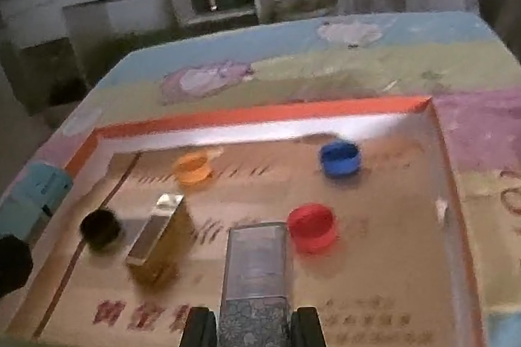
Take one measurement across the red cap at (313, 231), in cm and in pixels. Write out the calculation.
Physical size: about 3.3 cm
Opposite edges: (306, 203), (320, 254)
Size in the image = sqrt((320 - 306)^2 + (254 - 203)^2) = 53 px
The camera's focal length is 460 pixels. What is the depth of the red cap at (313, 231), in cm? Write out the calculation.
Distance = focal length * physical size / size in the image = 460 * 3.3 / 53 = 28.6 cm
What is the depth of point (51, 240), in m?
0.335
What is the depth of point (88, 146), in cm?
39.6
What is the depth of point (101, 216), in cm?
32.5
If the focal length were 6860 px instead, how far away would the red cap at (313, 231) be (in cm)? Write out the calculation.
Distance = focal length * physical size / size in the image = 6860 * 3.3 / 53 = 427.1 cm
